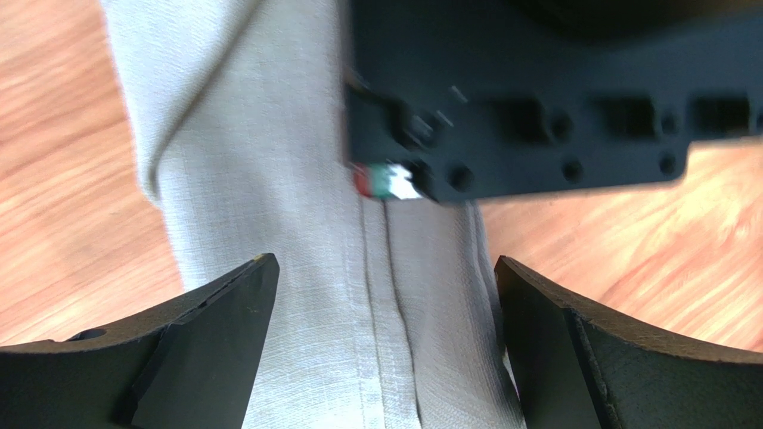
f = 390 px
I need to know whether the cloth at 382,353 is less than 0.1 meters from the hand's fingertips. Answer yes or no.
yes
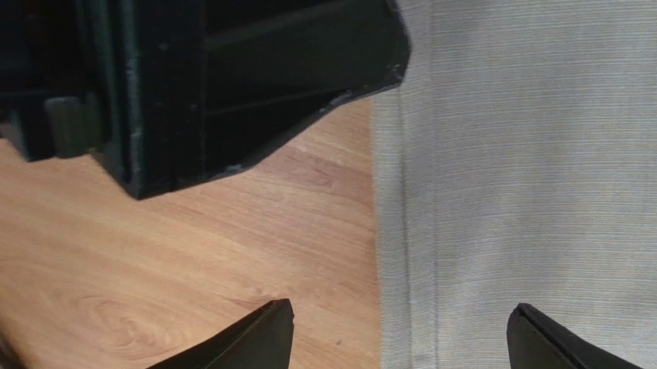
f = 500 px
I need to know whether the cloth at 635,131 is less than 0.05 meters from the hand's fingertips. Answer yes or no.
no
